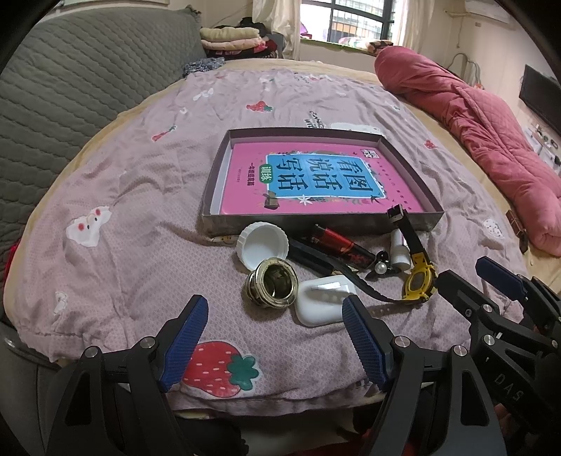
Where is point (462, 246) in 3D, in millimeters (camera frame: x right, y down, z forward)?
(271, 9, 231)

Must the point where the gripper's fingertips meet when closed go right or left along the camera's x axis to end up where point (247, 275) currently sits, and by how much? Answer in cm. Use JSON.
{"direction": "left", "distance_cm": 3.0}

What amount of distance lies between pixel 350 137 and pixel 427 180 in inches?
6.99

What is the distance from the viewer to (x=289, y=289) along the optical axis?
18.9 cm

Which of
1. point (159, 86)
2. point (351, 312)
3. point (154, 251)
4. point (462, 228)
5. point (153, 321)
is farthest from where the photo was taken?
point (159, 86)

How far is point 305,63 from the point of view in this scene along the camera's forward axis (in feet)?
3.85

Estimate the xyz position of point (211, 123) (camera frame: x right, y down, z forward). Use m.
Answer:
(-0.151, -0.266, 0.427)

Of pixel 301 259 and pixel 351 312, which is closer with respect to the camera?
pixel 351 312

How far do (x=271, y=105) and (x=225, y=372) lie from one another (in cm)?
59.9

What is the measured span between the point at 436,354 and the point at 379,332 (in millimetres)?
29

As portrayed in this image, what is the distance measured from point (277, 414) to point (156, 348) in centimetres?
15.7

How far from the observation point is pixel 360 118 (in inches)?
19.94

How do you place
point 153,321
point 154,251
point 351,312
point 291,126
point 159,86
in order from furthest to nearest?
point 159,86 → point 291,126 → point 154,251 → point 153,321 → point 351,312

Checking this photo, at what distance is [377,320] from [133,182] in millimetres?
364

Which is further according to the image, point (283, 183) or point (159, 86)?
point (159, 86)

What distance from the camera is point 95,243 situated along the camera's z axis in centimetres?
21.2

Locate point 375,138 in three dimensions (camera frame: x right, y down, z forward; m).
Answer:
(0.198, -0.205, 0.369)

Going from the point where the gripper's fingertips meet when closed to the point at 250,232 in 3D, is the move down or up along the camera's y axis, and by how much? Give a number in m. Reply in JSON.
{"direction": "up", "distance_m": 0.042}

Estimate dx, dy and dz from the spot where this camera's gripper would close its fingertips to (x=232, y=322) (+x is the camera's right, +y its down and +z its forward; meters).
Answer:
(-0.040, 0.037, 0.049)

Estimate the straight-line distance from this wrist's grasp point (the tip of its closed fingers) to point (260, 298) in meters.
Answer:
0.04

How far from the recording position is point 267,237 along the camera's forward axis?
0.21 metres

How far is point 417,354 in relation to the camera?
6.1cm

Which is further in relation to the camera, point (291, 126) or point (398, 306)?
point (291, 126)

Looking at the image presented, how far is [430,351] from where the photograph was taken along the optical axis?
6.4cm

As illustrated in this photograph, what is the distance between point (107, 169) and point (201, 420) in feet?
1.43

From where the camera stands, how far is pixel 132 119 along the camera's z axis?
0.48 m

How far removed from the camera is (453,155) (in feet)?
1.52
